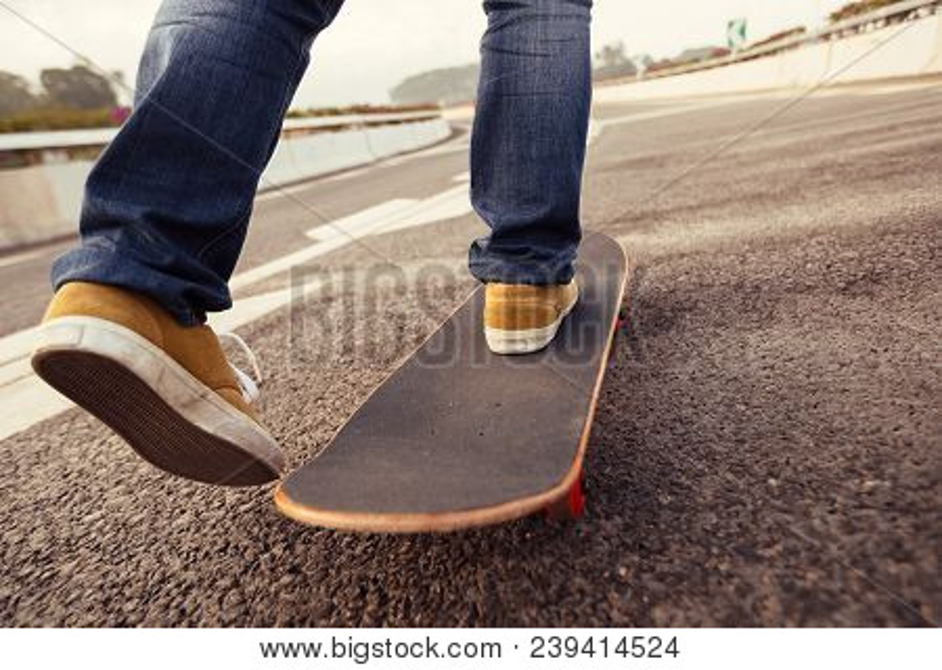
<question>is the skateboard more distant from the lens than the tan sneaker at (x=155, y=384)</question>
<answer>Yes</answer>
<question>What's the distance from my viewpoint to the surface at (x=522, y=112)?</question>
<answer>0.752 m</answer>
<question>Where along the depth axis is the shoelace, counting from the camera?</question>
<answer>0.730 m</answer>
<question>i need the depth for the surface at (x=662, y=490)</question>
<answer>0.603 m</answer>
<question>Please compute the straight-line distance between the surface at (x=197, y=183) and the tan sneaker at (x=155, y=384).</question>
<answer>0.172 m</answer>
<question>Depth estimate for the surface at (x=82, y=296), please.</question>
<answer>0.588 m</answer>
